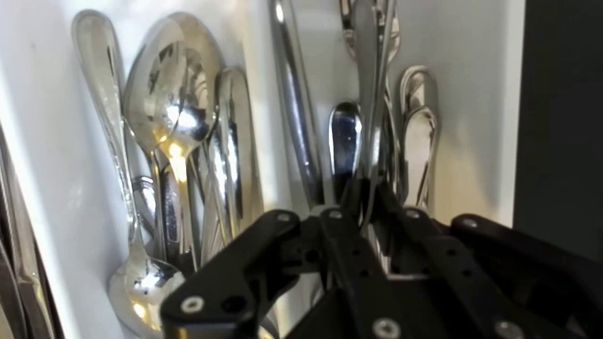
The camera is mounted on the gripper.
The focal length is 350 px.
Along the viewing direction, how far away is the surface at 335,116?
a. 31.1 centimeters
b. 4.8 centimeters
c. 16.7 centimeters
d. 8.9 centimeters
c
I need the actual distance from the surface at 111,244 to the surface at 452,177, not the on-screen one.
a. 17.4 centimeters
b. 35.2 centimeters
a
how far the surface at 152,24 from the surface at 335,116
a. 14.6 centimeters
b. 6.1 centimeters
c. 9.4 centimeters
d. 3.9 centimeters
c
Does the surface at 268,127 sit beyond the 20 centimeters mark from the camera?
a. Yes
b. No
b
